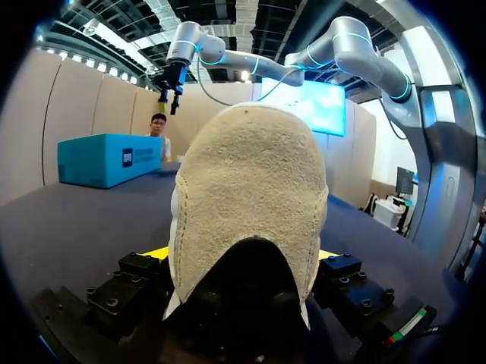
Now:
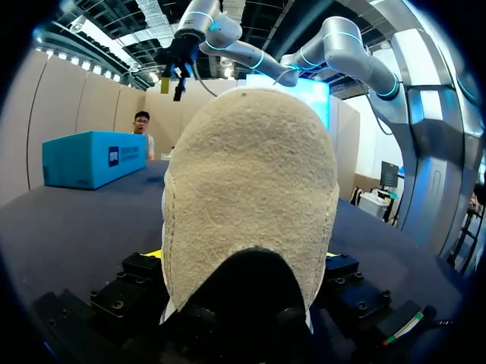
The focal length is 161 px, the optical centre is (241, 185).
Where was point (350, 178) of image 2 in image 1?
[366, 184]
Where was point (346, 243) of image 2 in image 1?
[350, 252]
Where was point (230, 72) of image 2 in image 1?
[247, 75]
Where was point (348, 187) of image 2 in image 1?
[364, 194]
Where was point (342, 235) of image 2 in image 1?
[347, 240]
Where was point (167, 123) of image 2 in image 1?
[184, 126]
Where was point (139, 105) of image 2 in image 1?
[156, 107]
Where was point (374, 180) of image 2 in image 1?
[390, 186]
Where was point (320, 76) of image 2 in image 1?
[336, 79]
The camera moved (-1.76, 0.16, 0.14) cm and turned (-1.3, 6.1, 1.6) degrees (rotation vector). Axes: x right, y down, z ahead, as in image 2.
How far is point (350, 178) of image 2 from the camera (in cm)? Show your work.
Match in image 1: (366, 184)
Lens distortion: too large to triangulate
Estimated depth ~ 246.1 cm
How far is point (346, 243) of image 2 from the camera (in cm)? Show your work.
Match in image 1: (350, 252)
Lens distortion: too large to triangulate
Estimated depth ~ 17.5 cm
